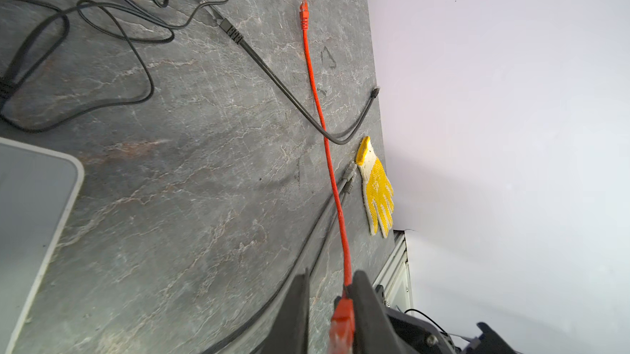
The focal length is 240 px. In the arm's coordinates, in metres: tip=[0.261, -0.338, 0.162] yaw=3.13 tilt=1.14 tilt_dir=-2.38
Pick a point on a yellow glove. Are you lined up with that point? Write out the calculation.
Yellow glove: pixel (377, 192)
Going straight down, the gripper lands at: (147, 255)
Offset right in the image: about 0.424 m
Offset up in the image: about 0.062 m
Image right, in the arm's axes = (cos(yaw), sin(yaw)) = (cos(3.13), sin(3.13)) = (-1.000, 0.012)
Image up, in the arm's axes = (-sin(yaw), cos(yaw)) = (-0.012, -1.000)
Move = offset right * image right + offset up * image up = 0.424 * (-1.000, 0.012) + 0.062 * (-0.012, -1.000) = (-0.425, -0.057) m
Goal = tip + move = (0.261, -0.338) + (-0.425, -0.057) = (-0.164, -0.395) m
Length of the move = sqrt((-0.425)^2 + (-0.057)^2) = 0.429 m
Lined up (within 0.02 m)? 0.429 >= 0.02, so no
